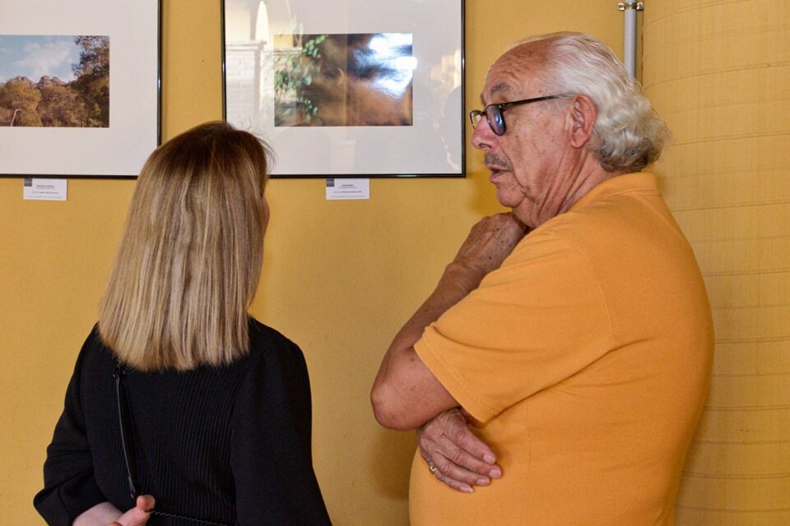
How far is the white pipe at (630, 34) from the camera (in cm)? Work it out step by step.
Opposite edges: (630, 0), (630, 75)
True span ~ 20.6 cm
Span in the image = 75 - 0 = 75 px
Focal length ~ 890 px
Depth = focal length * true span / span in the image = 890 * 20.6 / 75 = 244.5 cm
